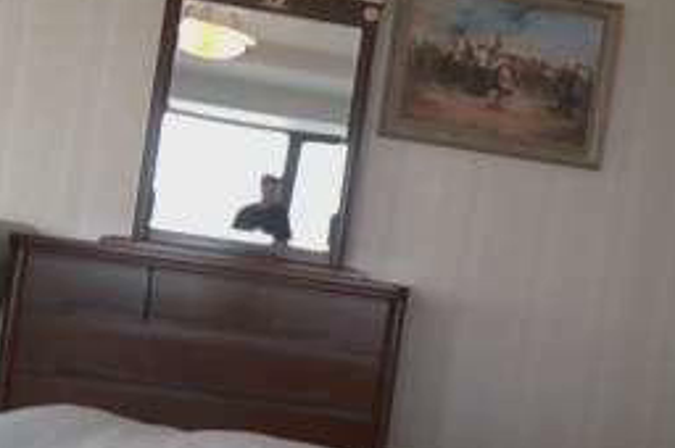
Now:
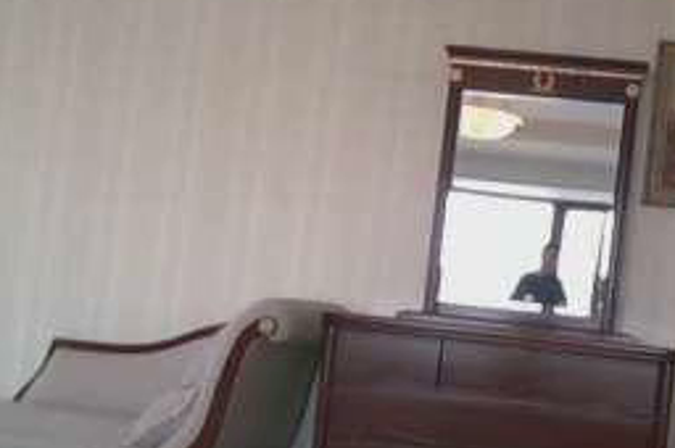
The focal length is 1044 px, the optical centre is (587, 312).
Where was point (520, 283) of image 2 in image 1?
[241, 213]
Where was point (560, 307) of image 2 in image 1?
[284, 239]
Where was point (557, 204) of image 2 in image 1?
[283, 132]
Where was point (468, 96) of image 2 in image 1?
[190, 6]
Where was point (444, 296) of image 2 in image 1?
[156, 222]
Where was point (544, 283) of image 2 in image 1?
[268, 214]
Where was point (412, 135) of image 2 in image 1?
[123, 44]
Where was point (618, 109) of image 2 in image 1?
[355, 33]
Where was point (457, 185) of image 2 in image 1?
[174, 106]
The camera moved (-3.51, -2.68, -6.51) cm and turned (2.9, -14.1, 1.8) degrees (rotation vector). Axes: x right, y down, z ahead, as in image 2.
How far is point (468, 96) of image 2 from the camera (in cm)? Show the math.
Match in image 1: (190, 6)
Lens distortion: small
Corrected for the turn = (190, 6) rotated by (-2.9, 14.1, -1.8) degrees = (459, 87)
Parallax in x = 459 − 468 = -9 px, too small to triangulate
Estimated depth ≈ 376.4 cm
